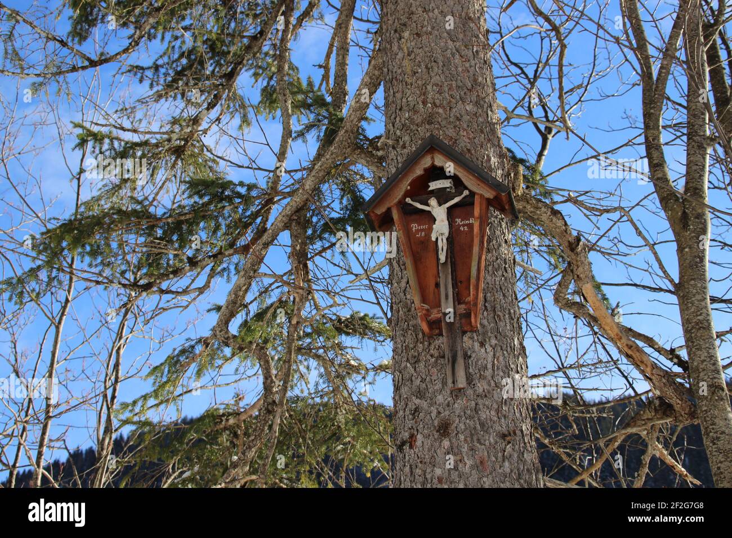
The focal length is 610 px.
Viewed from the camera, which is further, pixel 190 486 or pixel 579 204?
pixel 190 486

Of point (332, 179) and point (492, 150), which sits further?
point (332, 179)

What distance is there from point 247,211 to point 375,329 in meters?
1.60

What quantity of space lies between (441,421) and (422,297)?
1.91 feet

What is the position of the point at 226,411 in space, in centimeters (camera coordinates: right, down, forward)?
(-128, 131, 562)

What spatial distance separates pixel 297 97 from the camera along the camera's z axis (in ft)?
18.4

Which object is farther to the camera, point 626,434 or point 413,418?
point 626,434

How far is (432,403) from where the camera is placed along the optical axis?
276 cm

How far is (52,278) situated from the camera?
4852 millimetres

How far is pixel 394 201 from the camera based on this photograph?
314 centimetres

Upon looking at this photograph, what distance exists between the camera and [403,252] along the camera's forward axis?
3.04 meters

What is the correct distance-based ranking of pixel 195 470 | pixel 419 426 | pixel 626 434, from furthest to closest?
pixel 195 470, pixel 626 434, pixel 419 426

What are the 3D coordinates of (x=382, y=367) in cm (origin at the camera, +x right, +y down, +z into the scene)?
(15, 92, 574)

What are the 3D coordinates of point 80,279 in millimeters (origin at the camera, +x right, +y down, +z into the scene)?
(-2092, 81, 4500)

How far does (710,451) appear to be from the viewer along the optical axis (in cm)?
352

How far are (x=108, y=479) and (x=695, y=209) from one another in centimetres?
578

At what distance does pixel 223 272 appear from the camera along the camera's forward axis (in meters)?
5.07

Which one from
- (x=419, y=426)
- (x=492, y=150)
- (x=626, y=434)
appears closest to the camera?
(x=419, y=426)

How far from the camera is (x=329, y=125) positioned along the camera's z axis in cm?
464

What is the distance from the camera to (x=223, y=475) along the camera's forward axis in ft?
16.5

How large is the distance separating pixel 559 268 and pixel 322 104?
2.35 m

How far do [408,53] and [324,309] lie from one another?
2.02 metres

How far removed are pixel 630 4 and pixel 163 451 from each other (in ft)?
17.5
